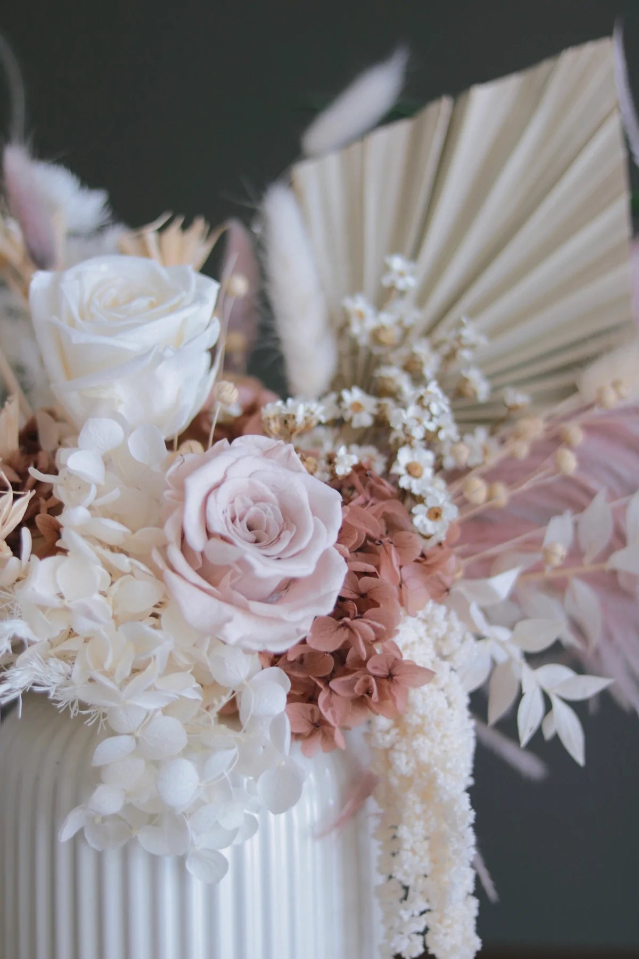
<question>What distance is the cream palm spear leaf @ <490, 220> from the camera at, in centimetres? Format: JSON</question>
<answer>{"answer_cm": 42.5}</answer>
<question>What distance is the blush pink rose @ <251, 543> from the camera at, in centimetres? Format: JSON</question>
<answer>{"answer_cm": 31.1}</answer>
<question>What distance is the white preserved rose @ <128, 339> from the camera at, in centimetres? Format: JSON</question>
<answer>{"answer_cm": 33.5}</answer>
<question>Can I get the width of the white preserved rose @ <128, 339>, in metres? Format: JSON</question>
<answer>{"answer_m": 0.057}</answer>
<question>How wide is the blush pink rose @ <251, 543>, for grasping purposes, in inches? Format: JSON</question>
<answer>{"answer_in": 2.2}</answer>
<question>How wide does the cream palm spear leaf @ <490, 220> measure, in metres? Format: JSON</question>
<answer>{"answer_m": 0.114}</answer>
